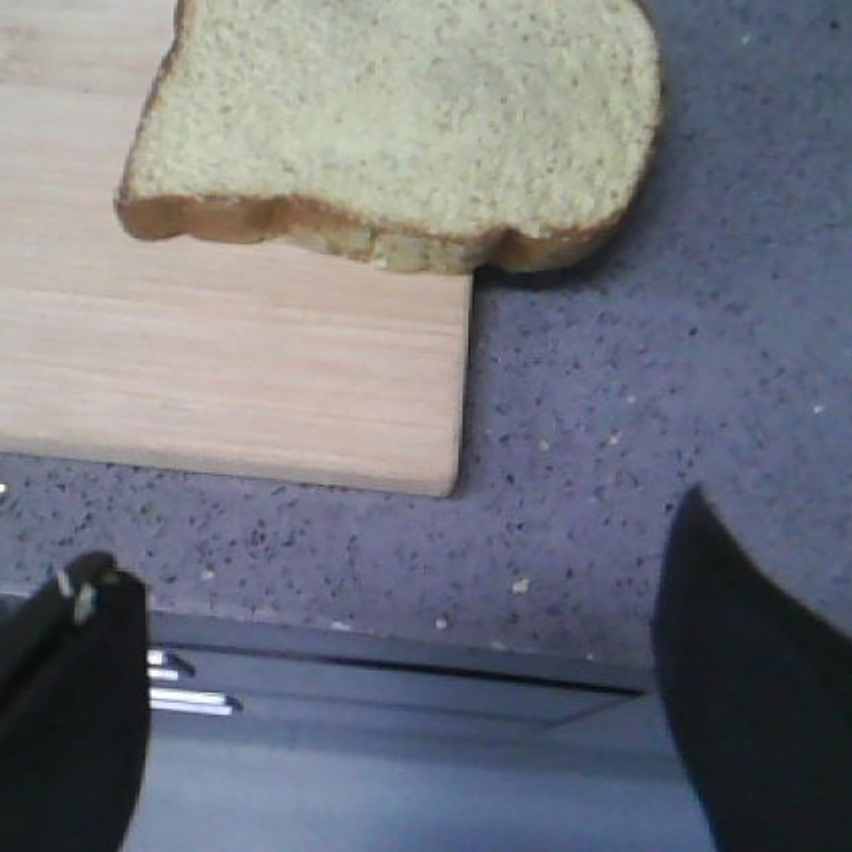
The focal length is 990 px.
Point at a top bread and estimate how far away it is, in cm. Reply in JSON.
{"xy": [396, 95], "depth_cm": 27.9}
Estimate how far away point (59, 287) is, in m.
0.270
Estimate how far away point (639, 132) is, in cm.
27.6
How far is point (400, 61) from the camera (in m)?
0.285
